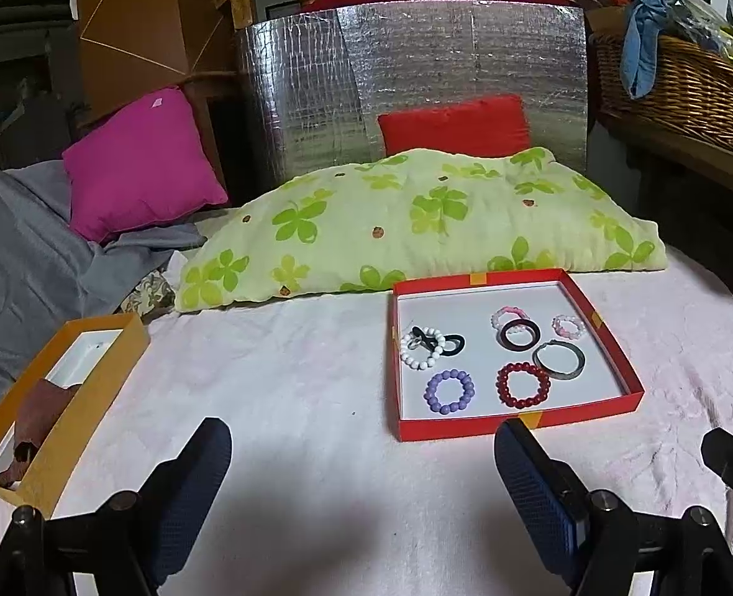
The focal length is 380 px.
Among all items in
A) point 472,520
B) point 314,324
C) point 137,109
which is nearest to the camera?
point 472,520

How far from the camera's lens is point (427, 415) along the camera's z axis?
373mm

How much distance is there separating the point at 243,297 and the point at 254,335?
9.6cm

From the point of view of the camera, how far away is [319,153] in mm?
1115

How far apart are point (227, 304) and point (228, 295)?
3.2 centimetres

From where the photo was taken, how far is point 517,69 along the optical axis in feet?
2.91

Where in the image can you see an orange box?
(49, 453)

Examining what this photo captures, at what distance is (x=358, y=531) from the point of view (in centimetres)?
27.8

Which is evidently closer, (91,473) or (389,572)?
(389,572)

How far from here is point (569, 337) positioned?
437 millimetres

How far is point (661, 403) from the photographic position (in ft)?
1.07

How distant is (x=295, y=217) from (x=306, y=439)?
0.39 m

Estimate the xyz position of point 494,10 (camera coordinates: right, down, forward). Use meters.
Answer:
(0.356, -0.806, 0.794)

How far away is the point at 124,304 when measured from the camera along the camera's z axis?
611mm

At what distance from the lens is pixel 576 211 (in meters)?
0.57

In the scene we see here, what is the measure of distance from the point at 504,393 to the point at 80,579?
0.50m

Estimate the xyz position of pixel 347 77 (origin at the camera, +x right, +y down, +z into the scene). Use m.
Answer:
(-0.052, -0.642, 0.975)

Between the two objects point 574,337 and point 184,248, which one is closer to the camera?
point 574,337
